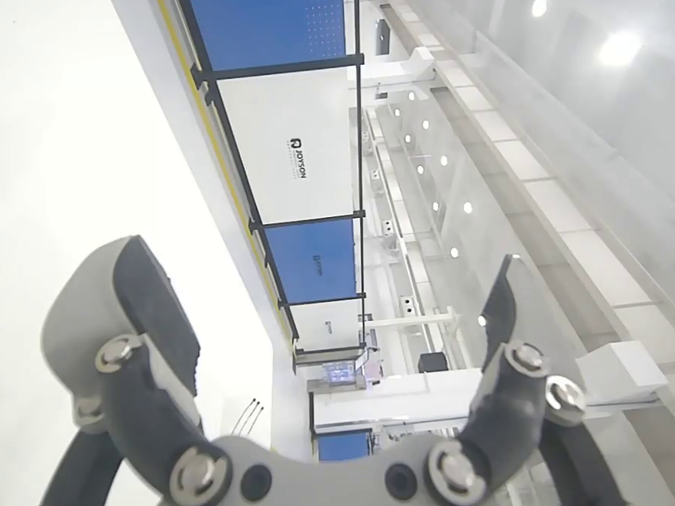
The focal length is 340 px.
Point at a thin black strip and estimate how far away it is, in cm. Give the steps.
Position in the image: (357, 59)
Edge pixels: (201, 76), (364, 58)
Size in pixels = √((364 − 201)² + (76 − 58)²) = 164 px
Real size ≈ 89.9 cm
Depth = focal length × real size / size in pixels = 340 × 89.9 / 164 = 186.4 cm
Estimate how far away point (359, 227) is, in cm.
278.9
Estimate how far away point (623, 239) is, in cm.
321.6
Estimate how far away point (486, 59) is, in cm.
468.5
